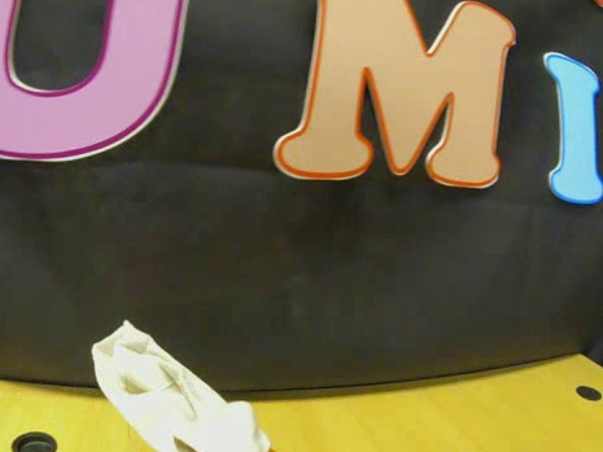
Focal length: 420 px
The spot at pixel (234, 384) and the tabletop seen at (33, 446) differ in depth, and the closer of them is the tabletop seen at (33, 446).
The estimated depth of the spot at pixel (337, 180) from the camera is forty-three centimetres.
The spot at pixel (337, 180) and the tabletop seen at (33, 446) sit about forty-six centimetres from each other.
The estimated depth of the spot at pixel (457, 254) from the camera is fifty-one centimetres.
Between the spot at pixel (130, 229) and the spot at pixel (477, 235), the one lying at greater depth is the spot at pixel (477, 235).
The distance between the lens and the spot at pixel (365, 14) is thirty-nine centimetres.
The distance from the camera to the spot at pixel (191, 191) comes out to thirty-nine centimetres.
